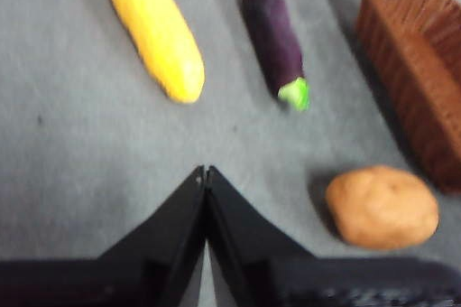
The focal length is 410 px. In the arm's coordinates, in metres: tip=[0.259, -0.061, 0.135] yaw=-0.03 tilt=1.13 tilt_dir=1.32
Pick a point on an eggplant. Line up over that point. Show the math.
Eggplant: pixel (271, 36)
Going straight down, the gripper lands at: (105, 291)
Offset right in the image ≈ 0.111 m
Offset up in the image ≈ 0.225 m
Image right, in the arm's axes = (cos(yaw), sin(yaw)) = (cos(-0.03), sin(-0.03)) = (1.000, -0.030)
Image up, in the arm's axes = (-sin(yaw), cos(yaw)) = (0.030, 1.000)
Move = offset right * image right + offset up * image up = 0.111 * (1.000, -0.030) + 0.225 * (0.030, 1.000) = (0.118, 0.222) m
Goal = tip + move = (0.259, -0.061) + (0.118, 0.222) = (0.377, 0.161) m
Length of the move = sqrt(0.118^2 + 0.222^2) = 0.251 m
Lined up before the move (within 0.02 m)? 0.251 >= 0.02, so no
